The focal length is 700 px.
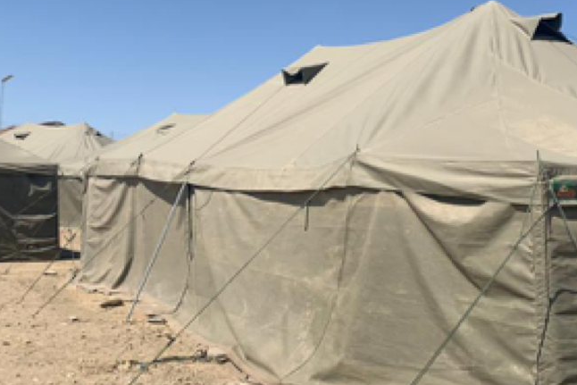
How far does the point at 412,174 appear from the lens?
5708 mm

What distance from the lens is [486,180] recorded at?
5.28m

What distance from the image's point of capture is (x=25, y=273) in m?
14.6

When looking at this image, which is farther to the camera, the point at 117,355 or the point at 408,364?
the point at 117,355

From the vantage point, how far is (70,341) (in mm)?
8654

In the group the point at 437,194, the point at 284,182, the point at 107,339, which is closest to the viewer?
the point at 437,194

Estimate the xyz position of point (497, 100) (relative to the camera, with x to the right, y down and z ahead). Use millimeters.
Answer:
(1994, -876, 6537)

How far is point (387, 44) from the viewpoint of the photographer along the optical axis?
33.5ft

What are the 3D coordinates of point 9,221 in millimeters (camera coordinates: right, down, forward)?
(-6202, 601, 16305)

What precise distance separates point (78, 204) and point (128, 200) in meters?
14.7

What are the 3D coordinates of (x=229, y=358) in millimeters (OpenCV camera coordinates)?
(-623, 1767, 7794)

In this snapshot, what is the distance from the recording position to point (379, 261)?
19.9 feet

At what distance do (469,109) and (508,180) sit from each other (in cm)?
159

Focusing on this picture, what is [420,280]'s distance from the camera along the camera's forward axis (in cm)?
577

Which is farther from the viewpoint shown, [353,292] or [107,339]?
[107,339]

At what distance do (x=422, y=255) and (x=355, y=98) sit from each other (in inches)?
117

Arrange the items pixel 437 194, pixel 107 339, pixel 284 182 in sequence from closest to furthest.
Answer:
1. pixel 437 194
2. pixel 284 182
3. pixel 107 339

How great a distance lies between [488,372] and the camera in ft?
17.3

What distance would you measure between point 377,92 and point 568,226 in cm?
333

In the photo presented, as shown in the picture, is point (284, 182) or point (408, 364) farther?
point (284, 182)

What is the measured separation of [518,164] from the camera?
16.8ft

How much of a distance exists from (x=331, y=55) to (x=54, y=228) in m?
8.92

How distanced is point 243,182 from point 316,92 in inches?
93.0
